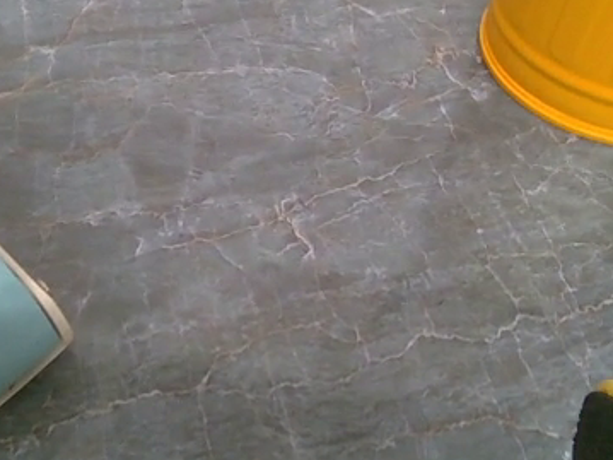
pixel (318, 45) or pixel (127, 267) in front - Pixel (127, 267).
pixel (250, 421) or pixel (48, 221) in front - Pixel (250, 421).
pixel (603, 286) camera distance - 19.2 cm.
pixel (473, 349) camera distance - 18.0 cm.
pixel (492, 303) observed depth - 18.8 cm.
